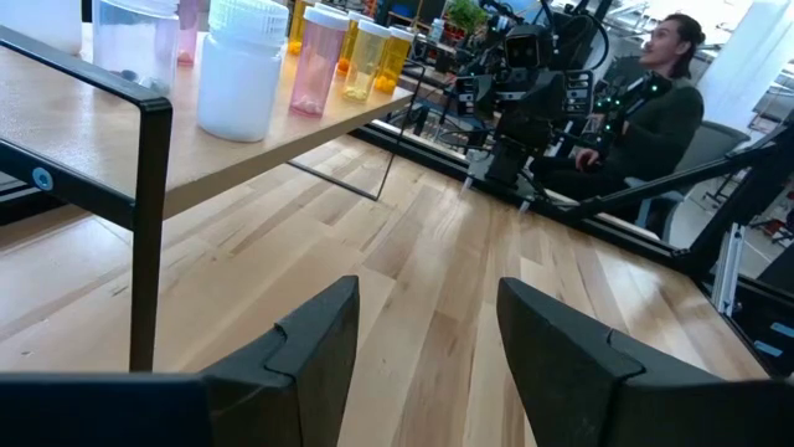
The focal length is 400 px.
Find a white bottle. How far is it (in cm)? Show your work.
Position in the image: (243, 42)
Opposite edges: (202, 62), (277, 74)
Apparent size = √((277 − 202)² + (74 − 62)²) = 76 px
Real size ≈ 3.1 cm
Distance from the camera = focal length × real size ÷ apparent size = 400 × 3.1 ÷ 76 = 16.3 cm
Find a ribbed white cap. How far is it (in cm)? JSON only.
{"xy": [249, 19], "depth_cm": 16.4}
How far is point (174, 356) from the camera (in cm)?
24.5
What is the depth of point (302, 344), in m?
0.068
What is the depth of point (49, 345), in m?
0.225
